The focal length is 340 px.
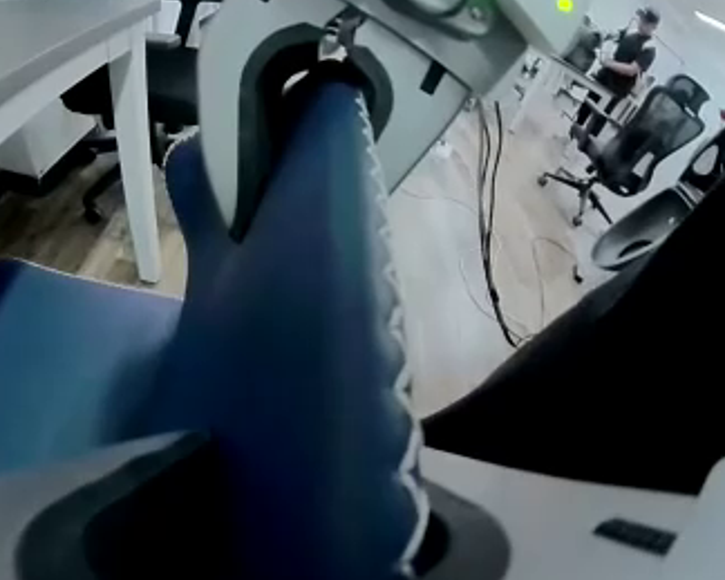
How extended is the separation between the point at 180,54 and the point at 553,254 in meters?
1.916

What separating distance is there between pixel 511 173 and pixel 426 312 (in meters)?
1.527

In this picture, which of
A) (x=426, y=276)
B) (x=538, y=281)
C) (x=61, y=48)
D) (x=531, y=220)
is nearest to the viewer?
(x=61, y=48)

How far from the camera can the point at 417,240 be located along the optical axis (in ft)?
4.639

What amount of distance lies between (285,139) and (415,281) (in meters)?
1.164

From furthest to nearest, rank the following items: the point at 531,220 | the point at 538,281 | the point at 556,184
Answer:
the point at 556,184, the point at 531,220, the point at 538,281

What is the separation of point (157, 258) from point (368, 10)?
0.896 metres

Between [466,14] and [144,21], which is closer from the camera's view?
[466,14]

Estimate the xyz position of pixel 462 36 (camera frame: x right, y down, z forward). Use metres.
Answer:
(0.040, -0.087, 0.105)

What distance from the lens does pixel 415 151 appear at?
129 mm

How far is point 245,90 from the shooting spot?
4.28 inches

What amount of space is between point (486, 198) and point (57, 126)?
6.663 feet

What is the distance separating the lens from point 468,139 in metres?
2.319

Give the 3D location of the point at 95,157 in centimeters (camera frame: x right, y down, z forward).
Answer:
(-103.6, -53.7, 99.8)

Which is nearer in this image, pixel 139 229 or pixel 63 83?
pixel 63 83

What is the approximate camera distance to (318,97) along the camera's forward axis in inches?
4.74

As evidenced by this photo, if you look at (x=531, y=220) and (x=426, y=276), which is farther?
(x=531, y=220)

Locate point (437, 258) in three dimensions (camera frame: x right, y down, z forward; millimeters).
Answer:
(301, -123, 1391)

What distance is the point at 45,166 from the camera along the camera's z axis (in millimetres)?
776

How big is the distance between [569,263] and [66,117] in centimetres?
239.2

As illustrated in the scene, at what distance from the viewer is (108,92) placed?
621 mm

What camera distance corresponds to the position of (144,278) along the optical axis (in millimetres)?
816

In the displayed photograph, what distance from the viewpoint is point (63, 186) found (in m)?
0.870
